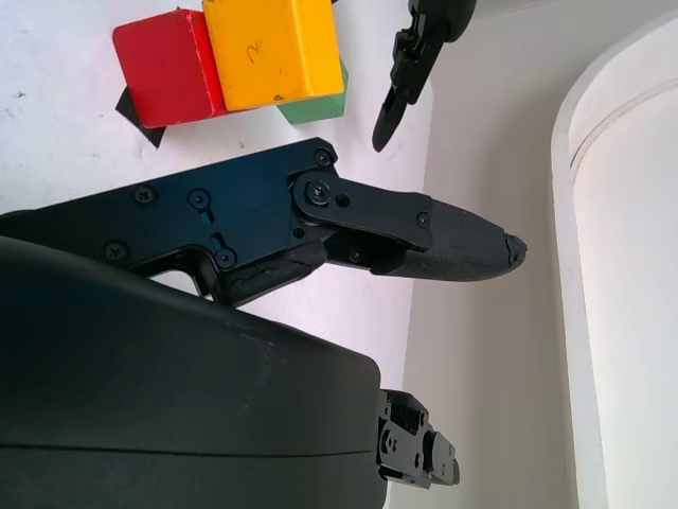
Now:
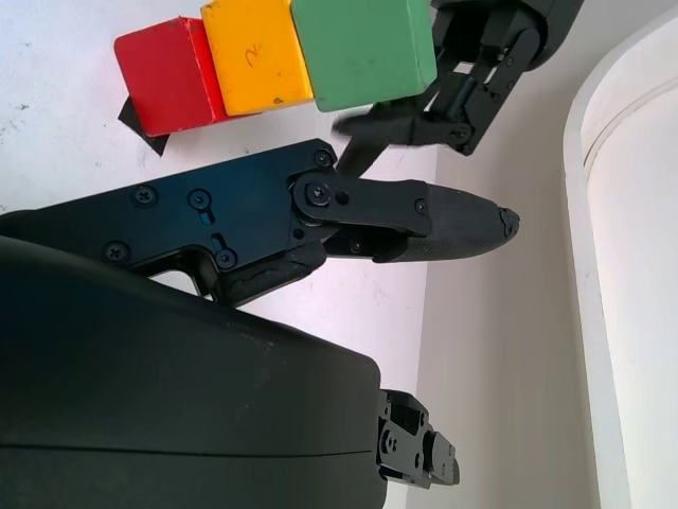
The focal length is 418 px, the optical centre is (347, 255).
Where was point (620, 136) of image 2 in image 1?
[605, 139]
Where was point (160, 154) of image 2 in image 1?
[157, 146]
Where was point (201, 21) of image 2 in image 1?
[202, 14]
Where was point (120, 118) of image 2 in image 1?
[117, 108]
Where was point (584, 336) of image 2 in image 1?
[566, 334]
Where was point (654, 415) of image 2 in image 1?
[630, 411]
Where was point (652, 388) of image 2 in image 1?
[629, 385]
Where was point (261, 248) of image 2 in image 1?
on the gripper
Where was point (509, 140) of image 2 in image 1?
[498, 140]
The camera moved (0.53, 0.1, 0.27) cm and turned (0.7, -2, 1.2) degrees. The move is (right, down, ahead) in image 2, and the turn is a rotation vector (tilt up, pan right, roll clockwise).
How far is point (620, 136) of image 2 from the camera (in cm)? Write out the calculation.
Same point in image 1: (605, 139)
Lens distortion: small
Without the rotation = (605, 139) rotated by (-0.7, 2, -1.2) degrees = (622, 136)
Disparity in x = 622 − 620 = 2 px, too small to triangulate
Depth ≈ 69.8 cm
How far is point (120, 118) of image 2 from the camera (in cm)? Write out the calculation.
Same point in image 1: (117, 108)
Lens distortion: small
Without the rotation = (117, 108) rotated by (-0.7, 2, -1.2) degrees = (134, 121)
Disparity in x = 134 − 120 = 14 px
Pixels from centre = 134 − 347 = -213 px
Depth = (focal length × move right − pixels from centre × move ahead) / disparity = (418 × 0.53 − (-213) × 0.27) / 14 = (221.54 − (-57.51)) / 14 = 279.05 / 14 = 19.9 cm
